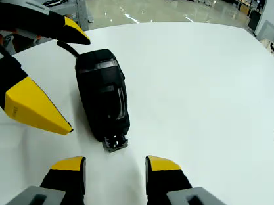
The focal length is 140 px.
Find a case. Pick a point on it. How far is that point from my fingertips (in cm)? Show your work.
Where the fingertips would meet: at (121, 155), depth ≈ 12.5 cm
Case: at (102, 97), depth ≈ 12.8 cm
Forward = object depth − fingertip depth = 12.8 − 12.5 = 0.3 cm
Right of the fingertips ≈ -1.8 cm
Down from the fingertips ≈ -5.7 cm
Total distance = √(forward² + right² + down²) = √(0.3² + (-1.8)² + (-5.7)²) = 6.0 cm
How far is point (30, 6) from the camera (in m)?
0.11
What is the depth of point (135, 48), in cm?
28.9
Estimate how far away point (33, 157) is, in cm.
14.8
